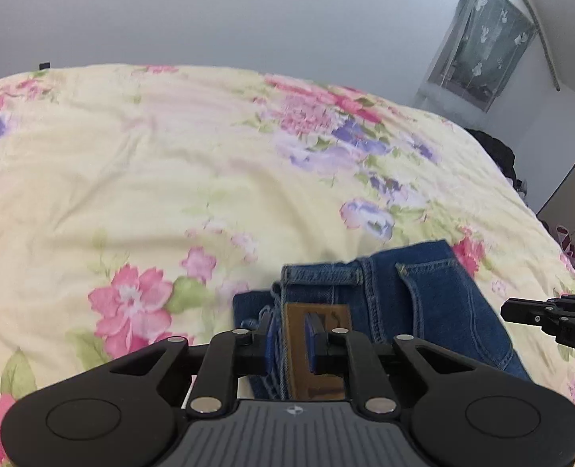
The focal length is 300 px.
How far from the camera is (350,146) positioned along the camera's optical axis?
1.515 ft

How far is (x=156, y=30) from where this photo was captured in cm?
118.9

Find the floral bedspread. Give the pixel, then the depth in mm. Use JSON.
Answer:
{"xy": [173, 189], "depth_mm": 294}

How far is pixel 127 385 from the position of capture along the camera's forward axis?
60 millimetres

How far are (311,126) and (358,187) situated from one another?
6.28 inches

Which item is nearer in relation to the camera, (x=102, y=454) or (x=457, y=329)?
(x=102, y=454)

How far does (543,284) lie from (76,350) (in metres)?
0.66

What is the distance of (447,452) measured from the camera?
0.128 feet

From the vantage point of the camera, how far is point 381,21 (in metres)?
1.40

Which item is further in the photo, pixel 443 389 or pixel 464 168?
pixel 464 168

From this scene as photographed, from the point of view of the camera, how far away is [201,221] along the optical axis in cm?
27.5

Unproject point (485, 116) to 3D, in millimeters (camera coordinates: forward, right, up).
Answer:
(2059, 1727, 1058)

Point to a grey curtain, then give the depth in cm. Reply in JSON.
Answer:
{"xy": [488, 57], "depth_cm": 162.5}

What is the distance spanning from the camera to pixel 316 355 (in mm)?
97

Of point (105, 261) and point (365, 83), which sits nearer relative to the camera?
point (105, 261)

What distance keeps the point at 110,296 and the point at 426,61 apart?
2186mm

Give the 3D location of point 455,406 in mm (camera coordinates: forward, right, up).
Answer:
(52, 38, -39)

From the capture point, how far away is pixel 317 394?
0.17 meters

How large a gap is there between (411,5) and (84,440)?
2114mm
